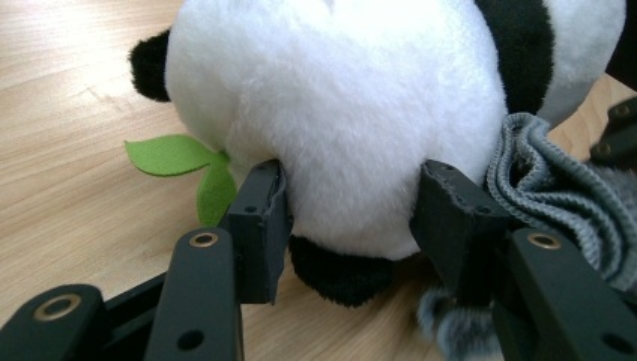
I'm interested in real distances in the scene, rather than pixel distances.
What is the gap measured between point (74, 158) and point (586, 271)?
0.193 metres

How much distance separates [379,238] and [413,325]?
70mm

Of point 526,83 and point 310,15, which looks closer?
point 310,15

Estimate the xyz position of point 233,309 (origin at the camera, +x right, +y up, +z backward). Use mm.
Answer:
(-14, -21, -53)

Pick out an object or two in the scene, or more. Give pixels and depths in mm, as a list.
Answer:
- panda (338, 113): 90 mm
- green felt leaf (169, 154): 166 mm

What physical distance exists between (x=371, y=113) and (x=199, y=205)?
98 mm

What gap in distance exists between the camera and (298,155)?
94 millimetres

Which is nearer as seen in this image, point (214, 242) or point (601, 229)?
point (214, 242)

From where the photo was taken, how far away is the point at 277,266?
0.084m

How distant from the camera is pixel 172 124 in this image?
181 mm

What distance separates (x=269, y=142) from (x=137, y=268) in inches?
3.34

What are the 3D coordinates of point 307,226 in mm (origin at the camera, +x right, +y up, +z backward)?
(-4, -14, -101)

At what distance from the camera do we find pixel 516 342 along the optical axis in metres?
0.062

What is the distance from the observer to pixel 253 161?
0.107 metres

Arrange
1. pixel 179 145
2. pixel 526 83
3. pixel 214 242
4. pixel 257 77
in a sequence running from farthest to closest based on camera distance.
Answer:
pixel 179 145 → pixel 526 83 → pixel 257 77 → pixel 214 242

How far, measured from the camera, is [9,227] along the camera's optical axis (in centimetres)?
13.0

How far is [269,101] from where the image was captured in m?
0.092

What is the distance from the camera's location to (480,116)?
0.103 metres
